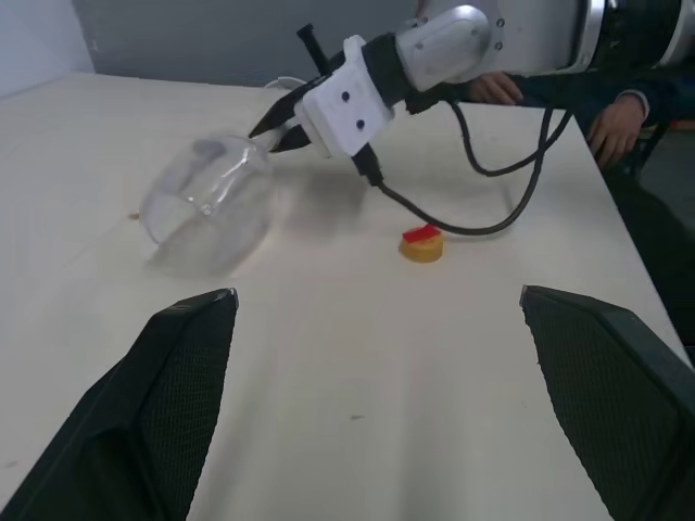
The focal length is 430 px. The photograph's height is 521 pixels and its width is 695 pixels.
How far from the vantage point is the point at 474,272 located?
31.3 centimetres

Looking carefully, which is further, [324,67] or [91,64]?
[91,64]

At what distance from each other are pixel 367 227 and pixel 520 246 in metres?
0.122

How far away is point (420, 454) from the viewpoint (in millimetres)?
206

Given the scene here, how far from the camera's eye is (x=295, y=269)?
319 millimetres

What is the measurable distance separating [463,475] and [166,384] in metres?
0.174

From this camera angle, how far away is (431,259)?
1.058 feet

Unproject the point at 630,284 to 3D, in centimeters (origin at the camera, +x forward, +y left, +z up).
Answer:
(30.6, -20.4, -1.6)

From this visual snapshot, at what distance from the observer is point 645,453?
0.063 metres

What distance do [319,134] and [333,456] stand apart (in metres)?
0.190

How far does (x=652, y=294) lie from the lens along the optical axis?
30.0 centimetres

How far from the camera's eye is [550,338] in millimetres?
90

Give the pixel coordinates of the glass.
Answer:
[207, 200]

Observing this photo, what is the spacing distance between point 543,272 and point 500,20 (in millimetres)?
172

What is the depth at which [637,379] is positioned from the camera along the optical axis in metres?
0.065

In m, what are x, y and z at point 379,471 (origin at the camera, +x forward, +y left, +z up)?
(0.199, -0.015, -0.097)

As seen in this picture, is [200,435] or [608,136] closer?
[200,435]

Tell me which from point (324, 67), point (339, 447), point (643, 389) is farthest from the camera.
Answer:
point (324, 67)
